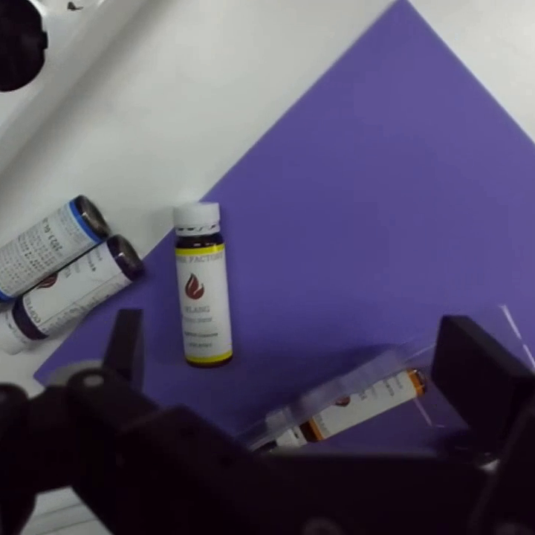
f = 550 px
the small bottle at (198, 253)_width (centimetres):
2.3
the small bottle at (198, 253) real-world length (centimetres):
7.8
